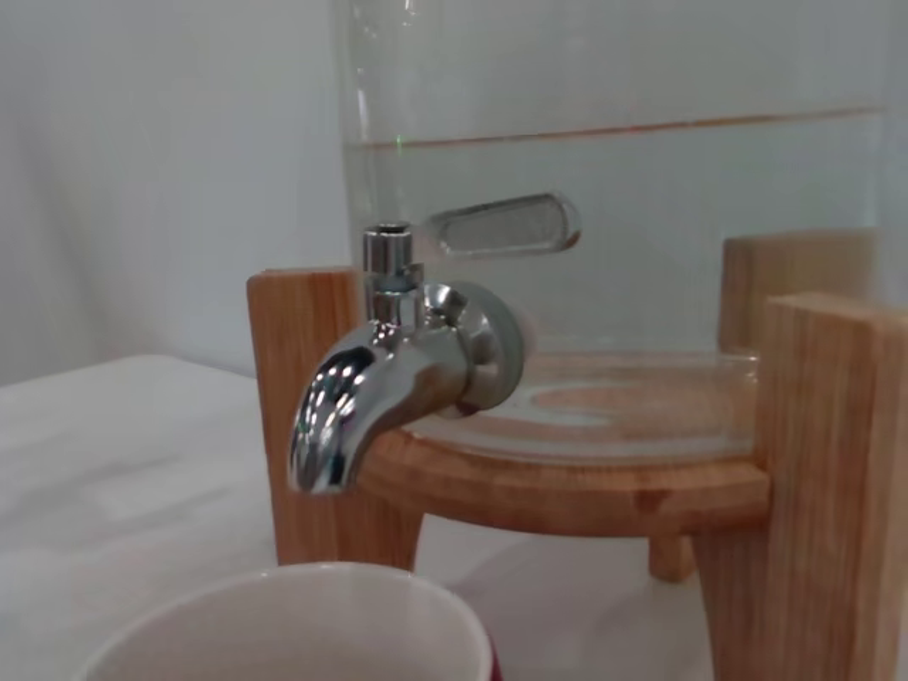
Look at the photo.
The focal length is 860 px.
(1) Given that the flat lever handle won't move, must the curved downward spout go left or right to reach it?
Solution: Right.
(2) Down or up in the picture: which way must the curved downward spout go to end up at the flat lever handle?
Solution: Up.
(3) Is the flat lever handle less than 3 centimetres wide? True or false?
Solution: True.
